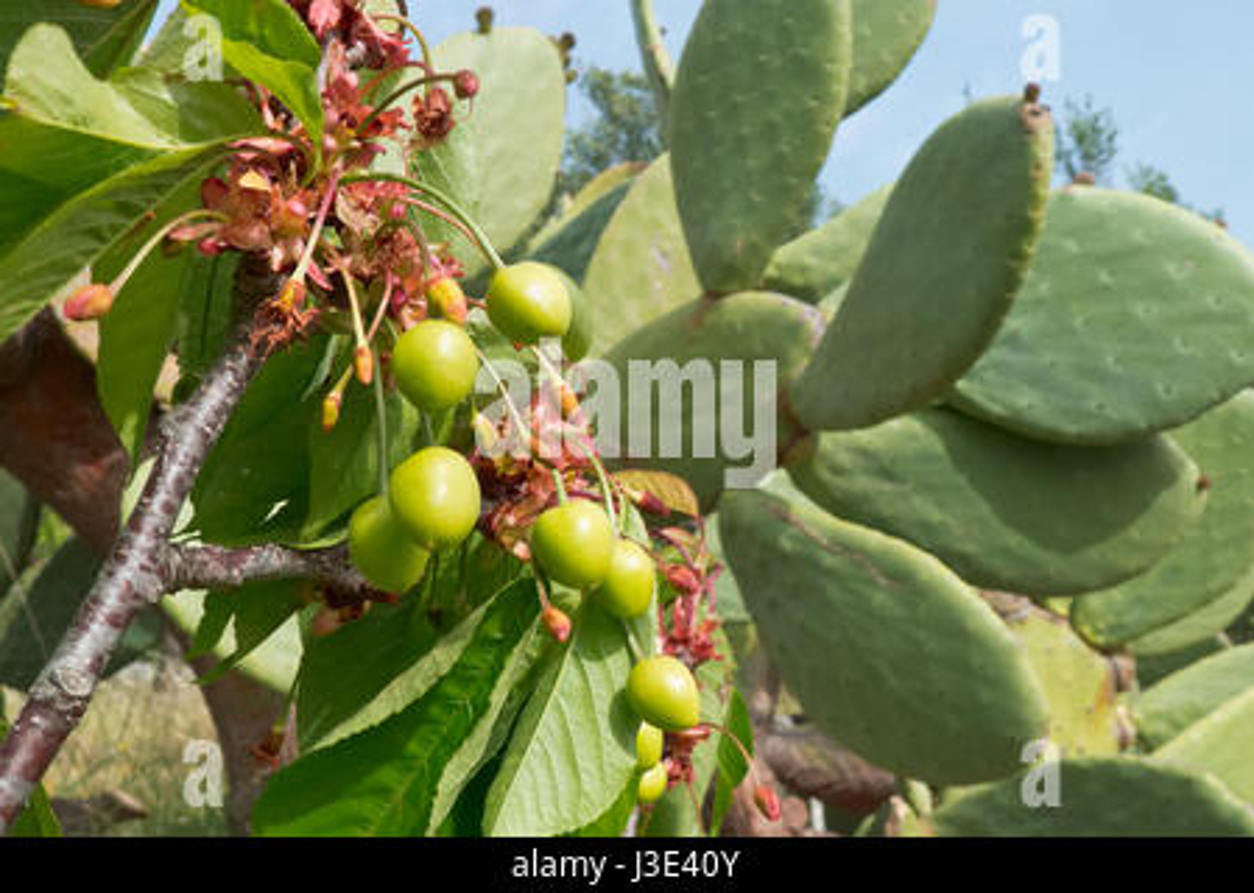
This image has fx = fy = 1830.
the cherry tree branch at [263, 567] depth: 291 millimetres
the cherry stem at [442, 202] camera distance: 291 millimetres
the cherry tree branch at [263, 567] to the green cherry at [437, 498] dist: 39 millimetres
